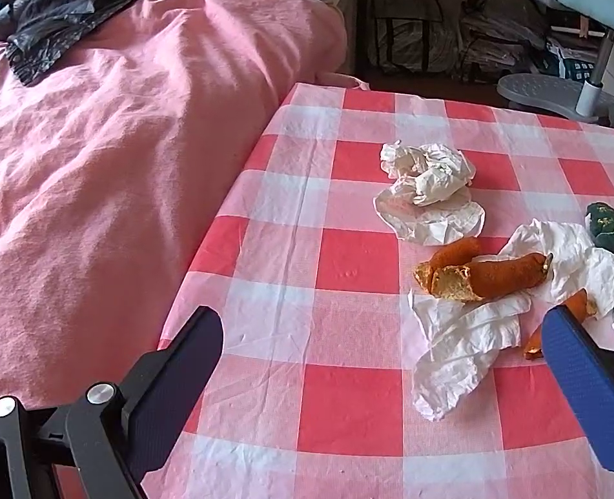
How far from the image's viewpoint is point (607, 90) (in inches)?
35.69

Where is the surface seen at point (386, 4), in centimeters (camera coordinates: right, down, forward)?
(25.9, -87.6, 121.7)

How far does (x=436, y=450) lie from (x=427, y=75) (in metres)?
1.35

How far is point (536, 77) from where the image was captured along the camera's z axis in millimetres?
941

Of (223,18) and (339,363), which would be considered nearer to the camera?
(339,363)

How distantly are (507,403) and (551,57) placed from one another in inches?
56.50

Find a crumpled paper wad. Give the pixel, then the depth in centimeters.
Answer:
(425, 175), 27.9 centimeters

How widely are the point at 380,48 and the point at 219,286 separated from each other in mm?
1230

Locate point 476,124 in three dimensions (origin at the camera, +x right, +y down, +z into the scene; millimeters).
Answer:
(173, -128, 370)

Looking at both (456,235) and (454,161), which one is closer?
(456,235)

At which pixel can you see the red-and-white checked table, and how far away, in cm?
[350, 476], 18.3 cm

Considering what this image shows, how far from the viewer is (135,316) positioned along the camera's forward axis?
24.0 cm

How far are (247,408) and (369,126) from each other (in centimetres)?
28.1

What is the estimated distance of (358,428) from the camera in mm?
200

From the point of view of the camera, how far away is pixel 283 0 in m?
0.50

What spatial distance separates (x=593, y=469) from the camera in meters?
0.16

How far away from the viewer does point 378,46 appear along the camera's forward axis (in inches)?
47.99

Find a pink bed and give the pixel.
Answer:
(28, 199)

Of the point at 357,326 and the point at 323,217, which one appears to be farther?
the point at 323,217

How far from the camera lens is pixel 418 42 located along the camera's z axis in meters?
1.19
